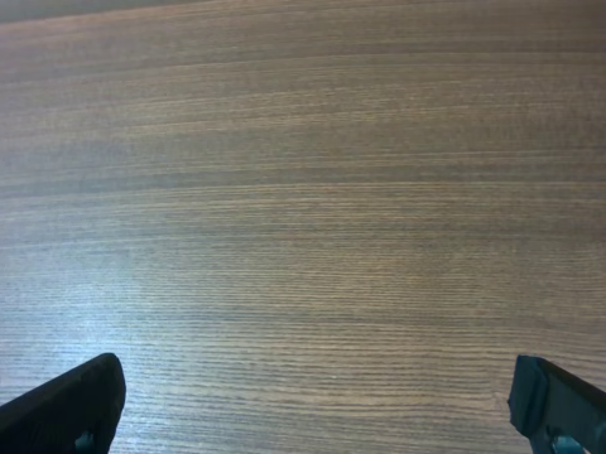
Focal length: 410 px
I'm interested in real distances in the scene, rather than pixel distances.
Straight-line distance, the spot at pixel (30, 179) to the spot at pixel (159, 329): 0.186 m.
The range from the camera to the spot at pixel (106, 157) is 0.343 m.
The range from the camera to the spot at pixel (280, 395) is 0.232 m.
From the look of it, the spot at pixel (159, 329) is 0.264 m from the camera.
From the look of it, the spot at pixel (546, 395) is 0.082 m from the camera.
